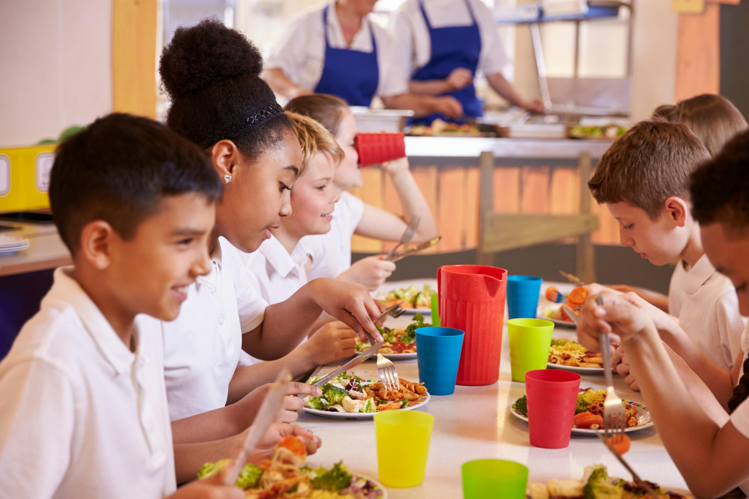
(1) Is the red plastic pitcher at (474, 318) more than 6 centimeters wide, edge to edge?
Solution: yes
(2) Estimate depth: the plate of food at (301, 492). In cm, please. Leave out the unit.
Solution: 146.6
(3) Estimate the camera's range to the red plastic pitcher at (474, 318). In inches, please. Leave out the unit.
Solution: 79.0
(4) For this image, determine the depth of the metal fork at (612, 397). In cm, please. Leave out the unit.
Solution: 154.6
